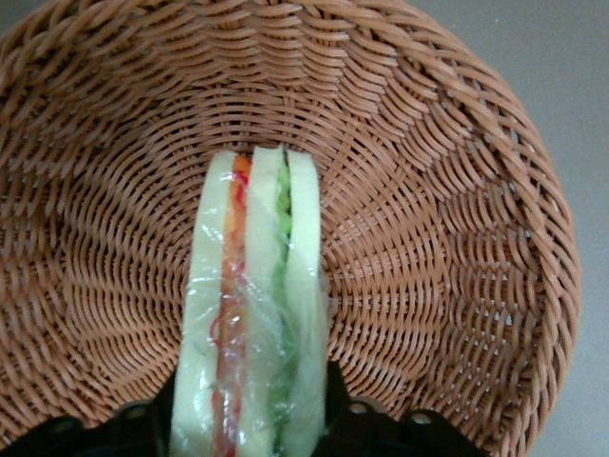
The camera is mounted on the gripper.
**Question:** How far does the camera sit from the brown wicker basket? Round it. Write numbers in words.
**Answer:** nineteen centimetres

